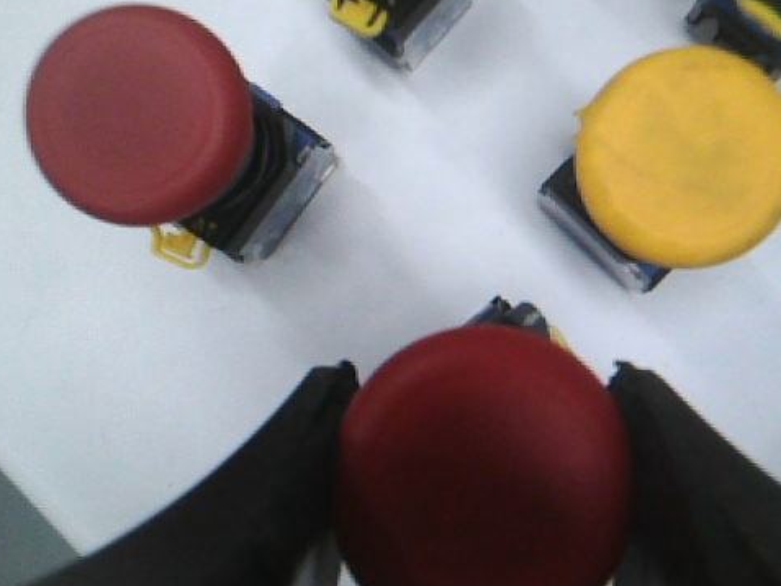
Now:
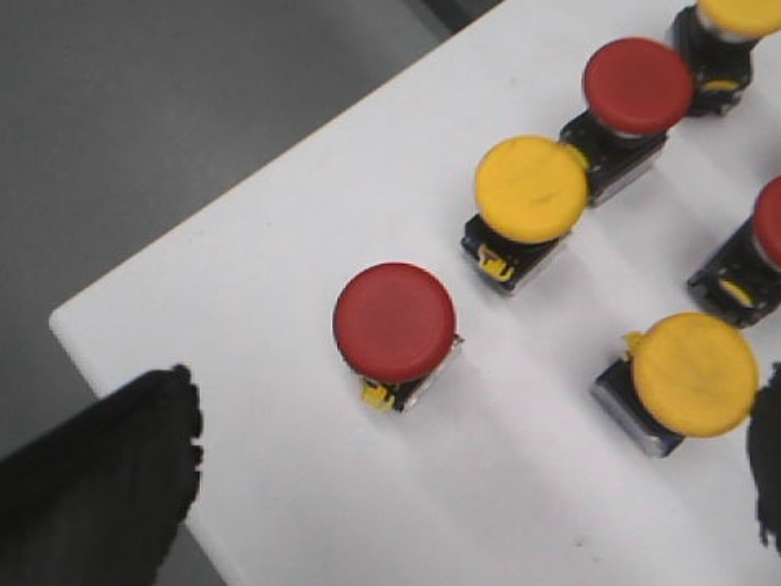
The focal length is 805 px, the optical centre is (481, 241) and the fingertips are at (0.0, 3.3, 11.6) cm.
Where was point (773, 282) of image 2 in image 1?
out of view
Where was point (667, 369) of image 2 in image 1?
[633, 154]
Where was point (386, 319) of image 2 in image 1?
[114, 117]
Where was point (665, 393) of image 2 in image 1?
[630, 198]
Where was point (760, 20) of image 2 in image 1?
out of view
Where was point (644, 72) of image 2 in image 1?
out of view
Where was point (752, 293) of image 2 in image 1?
out of view
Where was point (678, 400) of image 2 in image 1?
[654, 207]
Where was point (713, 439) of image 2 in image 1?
[720, 266]
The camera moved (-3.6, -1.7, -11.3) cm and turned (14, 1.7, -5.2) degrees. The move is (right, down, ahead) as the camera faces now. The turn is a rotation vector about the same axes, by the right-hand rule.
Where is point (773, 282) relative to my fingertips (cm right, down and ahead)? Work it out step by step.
Match in image 1: out of view, so can't triangulate
Depth ≈ 28.5 cm
Right of the camera = (x - centre x) · depth / focal length = (773 - 481) · 28.5 / 805 = 10.3 cm
Down from the camera = (y - centre y) · depth / focal length = (282 - 241) · 28.5 / 805 = 1.5 cm
From the fingertips = (right, down, depth) - fingertips = (10.3, 1.5, 28.5) - (0.0, 3.3, 11.6) = (10.3, -1.8, 16.9) cm
Between the fingers? no
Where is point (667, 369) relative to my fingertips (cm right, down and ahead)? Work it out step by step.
Match in image 1: (633, 154)
Lens distortion: small
With the camera's turn undone = (633, 154) rotated by (-14, -1.7, 5.2) degrees = (607, 365)
Shift in x = 607 - 667 = -60 px
Pixels from centre = 607 - 481 = 126 px
Depth = (focal length · move right - pixels from centre · move ahead) / shift = (805 · (-3.6) - 126 · (-11.3)) / (-60) = (-2898 - (-1423.8)) / (-60) = -1474.2 / (-60) = 24.6 cm
Right of the camera = (x - centre x) · depth / focal length = (667 - 481) · 24.6 / 805 = 5.7 cm
Down from the camera = (y - centre y) · depth / focal length = (369 - 241) · 24.6 / 805 = 3.9 cm
From the fingertips = (right, down, depth) - fingertips = (5.7, 3.9, 24.6) - (0.0, 3.3, 11.6) = (5.7, 0.6, 13.0) cm
Between the fingers? no
